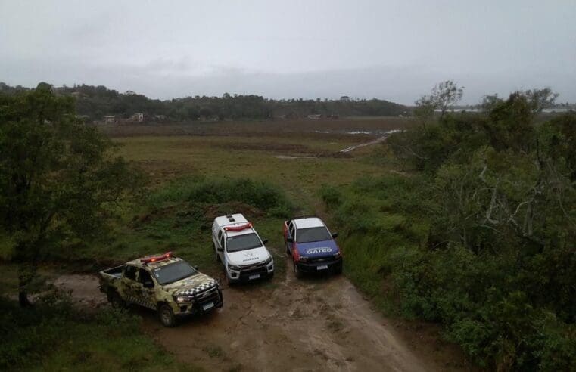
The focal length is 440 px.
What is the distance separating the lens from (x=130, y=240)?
1956 cm

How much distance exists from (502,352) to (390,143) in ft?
81.1

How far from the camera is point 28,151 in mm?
11133

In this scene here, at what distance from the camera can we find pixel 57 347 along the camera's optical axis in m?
10.1

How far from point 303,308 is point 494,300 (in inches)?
204

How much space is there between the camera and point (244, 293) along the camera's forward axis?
13.6 metres

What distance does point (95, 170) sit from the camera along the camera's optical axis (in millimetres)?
12664

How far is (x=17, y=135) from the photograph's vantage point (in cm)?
1083

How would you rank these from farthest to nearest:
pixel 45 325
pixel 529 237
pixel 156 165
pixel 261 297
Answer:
pixel 156 165 > pixel 261 297 > pixel 45 325 > pixel 529 237

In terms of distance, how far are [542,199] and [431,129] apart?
1884 centimetres

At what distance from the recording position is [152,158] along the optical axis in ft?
159

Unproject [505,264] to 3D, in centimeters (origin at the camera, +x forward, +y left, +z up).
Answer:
(973, -486, -175)

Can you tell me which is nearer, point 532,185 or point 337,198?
point 532,185

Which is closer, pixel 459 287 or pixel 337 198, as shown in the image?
pixel 459 287

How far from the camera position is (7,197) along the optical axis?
1055 centimetres

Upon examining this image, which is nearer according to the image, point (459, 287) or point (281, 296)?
point (459, 287)

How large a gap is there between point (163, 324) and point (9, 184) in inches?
208

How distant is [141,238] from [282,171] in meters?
20.0

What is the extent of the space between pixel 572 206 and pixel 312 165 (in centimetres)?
3179

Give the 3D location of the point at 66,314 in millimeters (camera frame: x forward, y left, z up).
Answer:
(12195, 6178, -3607)

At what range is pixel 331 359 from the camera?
383 inches

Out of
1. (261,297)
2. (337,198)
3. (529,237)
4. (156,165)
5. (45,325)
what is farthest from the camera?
(156,165)

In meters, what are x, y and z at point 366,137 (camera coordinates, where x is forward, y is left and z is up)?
(78.88, -14.23, 8.69)
